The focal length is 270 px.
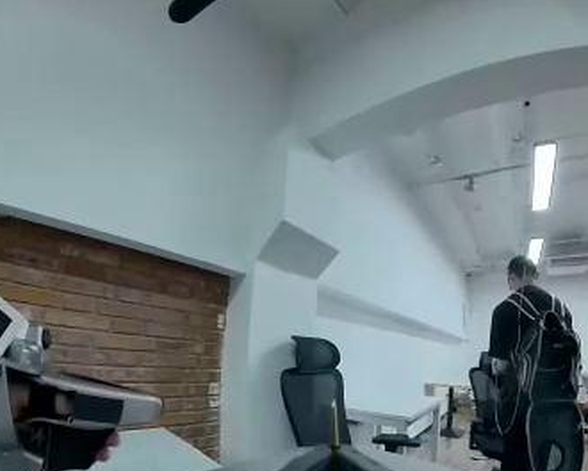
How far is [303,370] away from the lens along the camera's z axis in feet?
3.26

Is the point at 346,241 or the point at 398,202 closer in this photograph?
the point at 346,241

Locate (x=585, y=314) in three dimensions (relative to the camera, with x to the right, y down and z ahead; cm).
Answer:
(520.3, 104.3, 303.8)

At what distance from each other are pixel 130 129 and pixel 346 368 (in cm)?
182.7

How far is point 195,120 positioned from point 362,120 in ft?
2.38

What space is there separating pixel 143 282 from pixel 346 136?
110.7cm

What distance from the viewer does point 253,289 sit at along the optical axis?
44.28 inches

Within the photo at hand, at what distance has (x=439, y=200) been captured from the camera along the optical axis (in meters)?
3.19

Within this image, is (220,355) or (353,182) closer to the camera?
(220,355)

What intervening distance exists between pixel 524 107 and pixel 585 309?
417.9cm

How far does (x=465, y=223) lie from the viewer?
3506 millimetres

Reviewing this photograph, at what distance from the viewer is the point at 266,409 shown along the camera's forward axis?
3.186ft

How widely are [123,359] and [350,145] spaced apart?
137.1 cm

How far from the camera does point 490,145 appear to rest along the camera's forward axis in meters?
2.30

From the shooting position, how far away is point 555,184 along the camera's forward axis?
2441 mm

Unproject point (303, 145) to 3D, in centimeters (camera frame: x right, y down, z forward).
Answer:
(4.1, -44.2, 136.1)

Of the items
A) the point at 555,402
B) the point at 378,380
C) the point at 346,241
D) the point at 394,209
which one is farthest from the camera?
the point at 394,209

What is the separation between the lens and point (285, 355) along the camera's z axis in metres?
1.13

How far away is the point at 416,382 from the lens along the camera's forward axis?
2534mm

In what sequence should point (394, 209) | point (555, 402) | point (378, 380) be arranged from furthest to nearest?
point (394, 209) > point (378, 380) > point (555, 402)

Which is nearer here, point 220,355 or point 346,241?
point 220,355

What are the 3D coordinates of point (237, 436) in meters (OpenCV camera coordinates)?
(-0.263, 0.788, 0.902)

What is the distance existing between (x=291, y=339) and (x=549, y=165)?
269.3 cm
